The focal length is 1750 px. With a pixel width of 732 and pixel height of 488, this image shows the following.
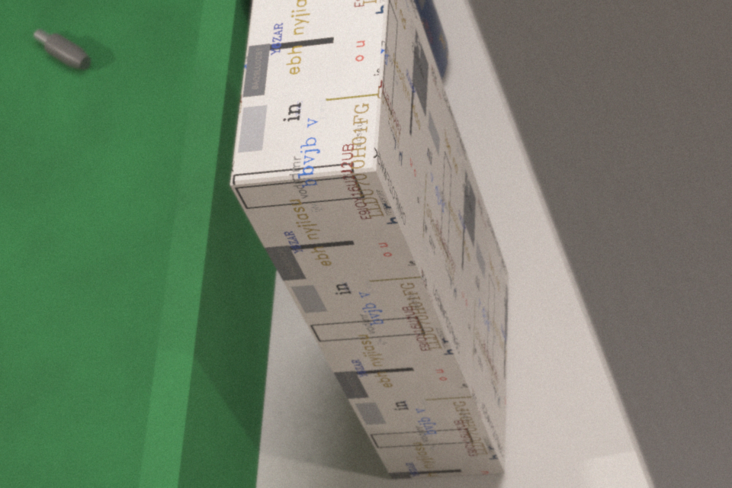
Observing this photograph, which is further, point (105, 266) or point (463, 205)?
point (105, 266)

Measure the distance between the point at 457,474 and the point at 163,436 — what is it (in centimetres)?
11.1

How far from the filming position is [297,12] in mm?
502

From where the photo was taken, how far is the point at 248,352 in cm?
64.6

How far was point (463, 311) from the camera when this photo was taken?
56.8 centimetres

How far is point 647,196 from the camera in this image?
1.749 m

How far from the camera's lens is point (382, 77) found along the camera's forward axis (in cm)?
48.2

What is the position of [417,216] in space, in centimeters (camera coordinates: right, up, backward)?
(1.5, 0.8, -51.2)

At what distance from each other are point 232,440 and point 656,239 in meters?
1.152

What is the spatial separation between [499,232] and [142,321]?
0.474ft

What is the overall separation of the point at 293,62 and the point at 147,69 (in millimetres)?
280

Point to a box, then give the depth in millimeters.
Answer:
(377, 226), 488 millimeters

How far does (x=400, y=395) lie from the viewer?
1.878ft

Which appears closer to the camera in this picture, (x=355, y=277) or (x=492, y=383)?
(x=355, y=277)

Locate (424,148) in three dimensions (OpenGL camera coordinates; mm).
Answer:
(18, 29, -529)

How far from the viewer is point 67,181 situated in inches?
29.07

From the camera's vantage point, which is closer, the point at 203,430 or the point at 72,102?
the point at 203,430

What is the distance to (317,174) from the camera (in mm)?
469
